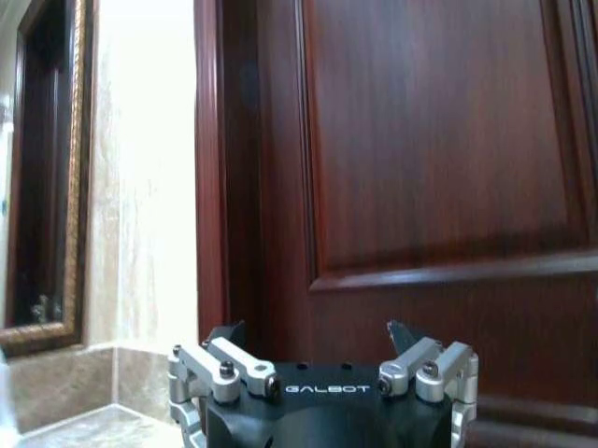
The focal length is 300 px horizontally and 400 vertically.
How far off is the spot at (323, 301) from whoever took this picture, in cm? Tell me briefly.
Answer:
Estimated at 57.9 centimeters.
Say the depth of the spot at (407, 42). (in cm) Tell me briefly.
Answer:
Maybe 51.4 centimeters.
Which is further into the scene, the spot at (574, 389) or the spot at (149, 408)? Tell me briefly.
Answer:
It's the spot at (149, 408).
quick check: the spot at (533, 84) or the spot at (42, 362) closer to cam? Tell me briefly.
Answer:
It's the spot at (533, 84).
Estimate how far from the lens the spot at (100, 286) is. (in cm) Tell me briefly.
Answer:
Estimated at 82.1 centimeters.
